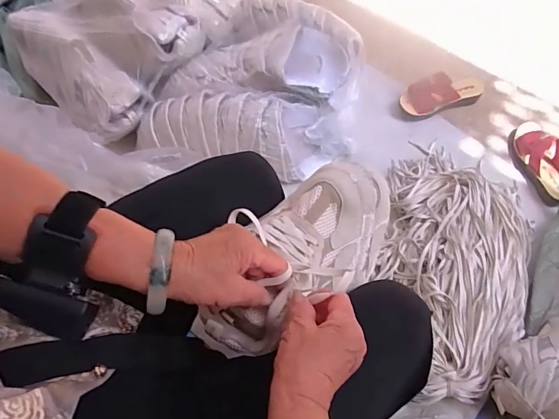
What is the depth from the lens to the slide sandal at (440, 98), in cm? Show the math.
Edge pixels: (400, 109), (481, 82)
Actual size across the view ≈ 21.0 cm
Size in the image = sqrt((481 - 400)^2 + (109 - 82)^2) = 85 px
Focal length ≈ 410 px
Depth = focal length * actual size / size in the image = 410 * 21.0 / 85 = 101.3 cm
